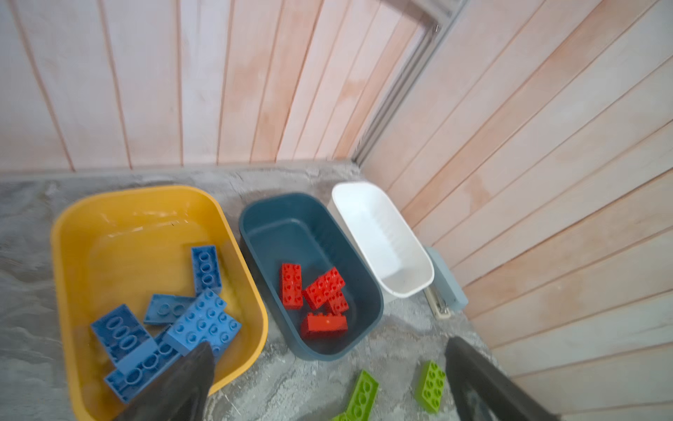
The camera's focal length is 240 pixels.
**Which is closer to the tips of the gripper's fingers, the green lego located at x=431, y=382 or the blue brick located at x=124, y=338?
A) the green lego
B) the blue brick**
B

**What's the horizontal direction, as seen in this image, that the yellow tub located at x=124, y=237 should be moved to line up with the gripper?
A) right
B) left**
A

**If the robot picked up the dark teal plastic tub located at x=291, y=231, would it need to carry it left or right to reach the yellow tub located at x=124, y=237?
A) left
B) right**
A

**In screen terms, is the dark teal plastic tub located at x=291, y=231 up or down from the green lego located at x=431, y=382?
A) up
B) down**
A

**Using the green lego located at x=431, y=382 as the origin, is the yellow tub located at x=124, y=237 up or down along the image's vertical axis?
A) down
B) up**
B

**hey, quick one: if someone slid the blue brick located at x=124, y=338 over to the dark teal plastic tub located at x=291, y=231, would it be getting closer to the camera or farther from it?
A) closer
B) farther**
B

